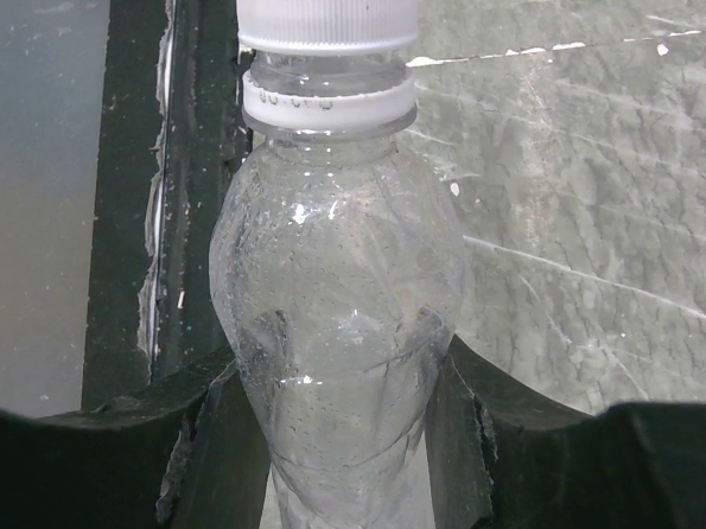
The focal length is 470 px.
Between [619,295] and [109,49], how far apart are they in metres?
0.389

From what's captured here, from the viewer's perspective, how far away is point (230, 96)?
32.6 centimetres

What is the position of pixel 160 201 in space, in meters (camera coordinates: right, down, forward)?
(-0.132, -0.044, 0.324)

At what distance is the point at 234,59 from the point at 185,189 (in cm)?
9.8

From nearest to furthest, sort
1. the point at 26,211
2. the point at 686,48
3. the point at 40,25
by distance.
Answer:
the point at 686,48 → the point at 26,211 → the point at 40,25

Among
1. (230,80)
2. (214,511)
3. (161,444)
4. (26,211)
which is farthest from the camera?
(26,211)

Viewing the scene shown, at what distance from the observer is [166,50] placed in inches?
13.41

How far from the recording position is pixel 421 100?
0.961ft

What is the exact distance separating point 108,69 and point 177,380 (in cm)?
34.3

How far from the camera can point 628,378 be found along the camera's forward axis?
0.798 ft

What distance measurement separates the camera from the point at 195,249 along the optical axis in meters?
0.315

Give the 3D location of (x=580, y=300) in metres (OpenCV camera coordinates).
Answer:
(0.127, 0.020, 0.254)

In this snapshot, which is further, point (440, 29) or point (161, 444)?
point (440, 29)

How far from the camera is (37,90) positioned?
1.202ft

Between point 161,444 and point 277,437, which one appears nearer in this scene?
point 161,444

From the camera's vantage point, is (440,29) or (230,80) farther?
(230,80)

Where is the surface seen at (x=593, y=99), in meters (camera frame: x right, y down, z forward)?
(0.141, -0.097, 0.268)

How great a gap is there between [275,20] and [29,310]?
35.5cm

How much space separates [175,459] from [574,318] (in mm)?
239

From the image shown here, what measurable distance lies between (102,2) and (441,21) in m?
0.263

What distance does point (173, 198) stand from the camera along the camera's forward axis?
1.060 feet

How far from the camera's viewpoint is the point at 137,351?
311 millimetres

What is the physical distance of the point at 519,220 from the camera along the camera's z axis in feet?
0.881
